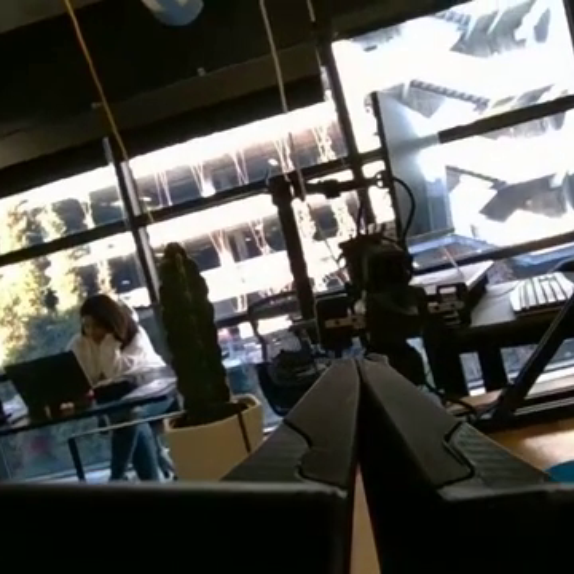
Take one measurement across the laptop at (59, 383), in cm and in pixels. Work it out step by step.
True span ≈ 32.0 cm
Opposite edges: (19, 393), (85, 377)
Apparent span = √((85 - 19)² + (393 - 377)²) = 68 px
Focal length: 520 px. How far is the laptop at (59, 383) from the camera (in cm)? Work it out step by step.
Depth = focal length × true span / apparent span = 520 × 32.0 / 68 = 244.7 cm
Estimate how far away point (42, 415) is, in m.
2.19
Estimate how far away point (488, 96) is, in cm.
311.7
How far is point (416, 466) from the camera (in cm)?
6.4
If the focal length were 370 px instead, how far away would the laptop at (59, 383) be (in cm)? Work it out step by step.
Depth = focal length × true span / apparent span = 370 × 32.0 / 68 = 174.1 cm
